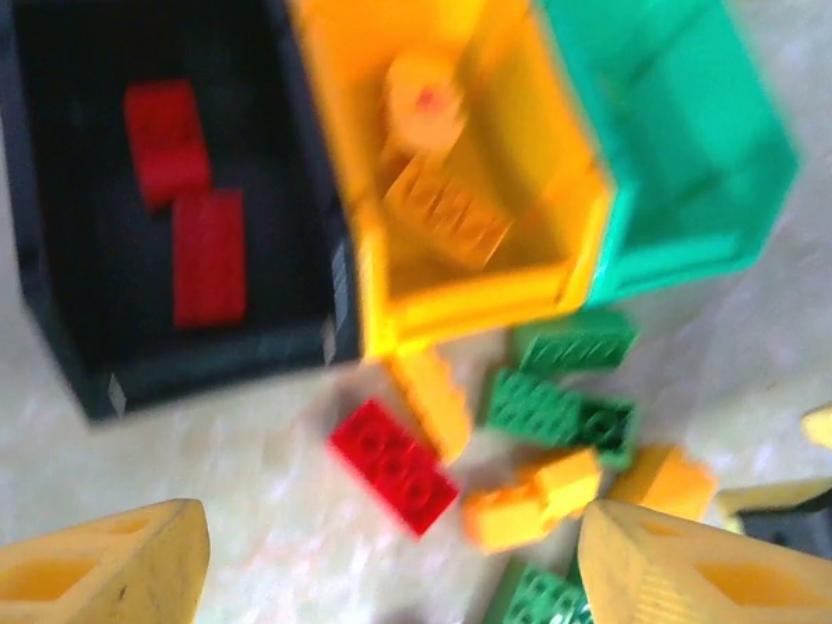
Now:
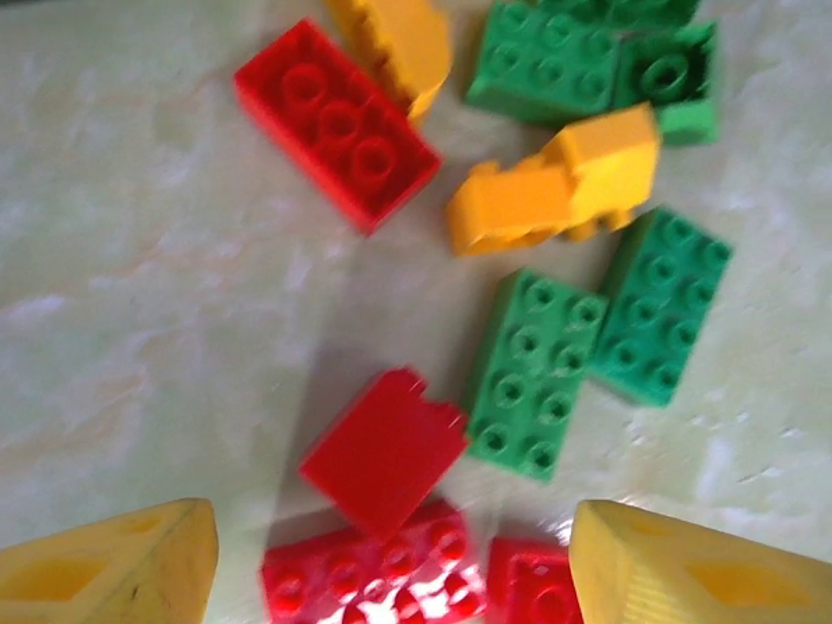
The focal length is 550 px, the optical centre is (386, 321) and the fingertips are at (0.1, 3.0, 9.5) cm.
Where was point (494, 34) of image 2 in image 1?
[498, 396]
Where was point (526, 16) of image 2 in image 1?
[518, 385]
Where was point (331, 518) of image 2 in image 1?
out of view
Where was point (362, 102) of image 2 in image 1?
[408, 450]
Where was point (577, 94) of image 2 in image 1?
[549, 433]
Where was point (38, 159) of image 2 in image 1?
[184, 485]
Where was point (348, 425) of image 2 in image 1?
out of view
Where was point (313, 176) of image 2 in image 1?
[373, 494]
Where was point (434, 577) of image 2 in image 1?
out of view
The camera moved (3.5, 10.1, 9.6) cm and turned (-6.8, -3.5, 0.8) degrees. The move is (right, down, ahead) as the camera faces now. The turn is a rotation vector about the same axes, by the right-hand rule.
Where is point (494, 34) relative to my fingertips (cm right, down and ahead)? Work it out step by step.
Match in image 1: (498, 396)
Lens distortion: small
Corrected for the turn = (498, 396) rotated by (6.8, 3.5, -0.8) degrees = (533, 329)
Parallax in y = 329 - 34 = 295 px
Pixels from centre = 329 - 321 = 8 px
Depth = (focal length * move down - pixels from centre * move ahead) / parallax = (550 * 10.1 - 8 * 9.6) / 295 = (5555 - 76.8) / 295 = 5478.2 / 295 = 18.6 cm
Right of the camera = (x - centre x) * depth / focal length = (494 - 386) * 18.6 / 550 = 3.7 cm
Down from the camera = (y - centre y) * depth / focal length = (34 - 321) * 18.6 / 550 = -9.7 cm
From the fingertips = (right, down, depth) - fingertips = (3.7, -9.7, 18.6) - (0.1, 3.0, 9.5) = (3.6, -12.7, 9.1) cm
Would closing now pinch that exact spot? no
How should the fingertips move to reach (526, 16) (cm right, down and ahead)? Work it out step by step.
Match in image 1: (518, 385)
Lens distortion: small
Corrected for the turn = (518, 385) rotated by (6.8, 3.5, -0.8) degrees = (554, 318)
Parallax in y = 318 - 16 = 302 px
Pixels from centre = 318 - 321 = -3 px
Depth = (focal length * move down - pixels from centre * move ahead) / parallax = (550 * 10.1 - (-3) * 9.6) / 302 = (5555 - (-28.8)) / 302 = 5583.8 / 302 = 18.5 cm
Right of the camera ≈ 4.8 cm
Down from the camera ≈ -10.4 cm
From the fingertips = (right, down, depth) - fingertips = (4.8, -10.4, 18.5) - (0.1, 3.0, 9.5) = (4.7, -13.4, 9.0) cm
Would closing now pinch that exact spot? no
